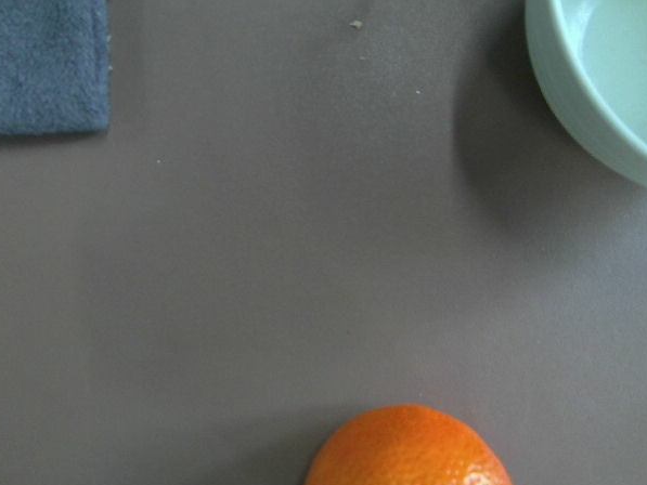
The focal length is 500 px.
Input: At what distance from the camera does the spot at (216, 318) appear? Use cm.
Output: approximately 18.9 centimeters
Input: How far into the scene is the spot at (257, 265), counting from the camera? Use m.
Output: approximately 0.191 meters
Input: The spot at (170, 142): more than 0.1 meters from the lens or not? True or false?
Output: true
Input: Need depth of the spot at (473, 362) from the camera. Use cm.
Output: approximately 19.2 centimeters
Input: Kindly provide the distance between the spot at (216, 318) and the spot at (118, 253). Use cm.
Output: approximately 4.4 centimeters
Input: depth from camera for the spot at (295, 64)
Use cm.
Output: approximately 19.4 centimeters
